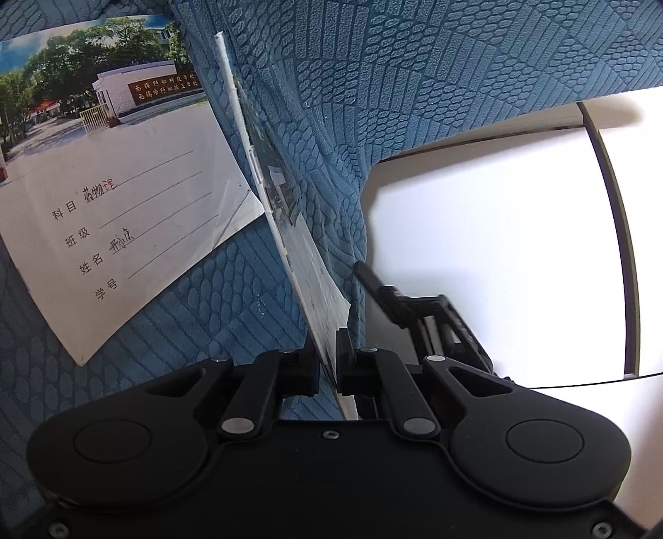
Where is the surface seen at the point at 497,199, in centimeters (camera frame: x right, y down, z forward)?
(24.7, -9.4, 40.1)

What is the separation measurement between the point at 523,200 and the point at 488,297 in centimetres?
15.2

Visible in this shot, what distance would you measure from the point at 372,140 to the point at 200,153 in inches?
9.38

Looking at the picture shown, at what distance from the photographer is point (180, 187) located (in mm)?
184

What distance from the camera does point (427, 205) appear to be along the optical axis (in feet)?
1.521

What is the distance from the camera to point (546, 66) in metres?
0.227

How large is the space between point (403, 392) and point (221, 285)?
16.5 centimetres

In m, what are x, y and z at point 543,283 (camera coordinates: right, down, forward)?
(0.285, 0.027, 0.340)

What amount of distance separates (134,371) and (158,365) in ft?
0.056

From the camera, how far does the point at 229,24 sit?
18.1cm

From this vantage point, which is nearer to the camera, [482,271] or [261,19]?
[261,19]

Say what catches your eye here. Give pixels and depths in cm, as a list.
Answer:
- smooth white panel [497,249]: 38.7 cm

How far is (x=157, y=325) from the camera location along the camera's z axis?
162mm

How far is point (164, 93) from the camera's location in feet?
0.554

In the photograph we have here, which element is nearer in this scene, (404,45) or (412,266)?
(404,45)

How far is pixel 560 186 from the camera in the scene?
347 millimetres

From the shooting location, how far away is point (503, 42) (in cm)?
21.2

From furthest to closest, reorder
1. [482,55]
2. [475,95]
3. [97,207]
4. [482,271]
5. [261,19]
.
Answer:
[482,271], [475,95], [482,55], [261,19], [97,207]
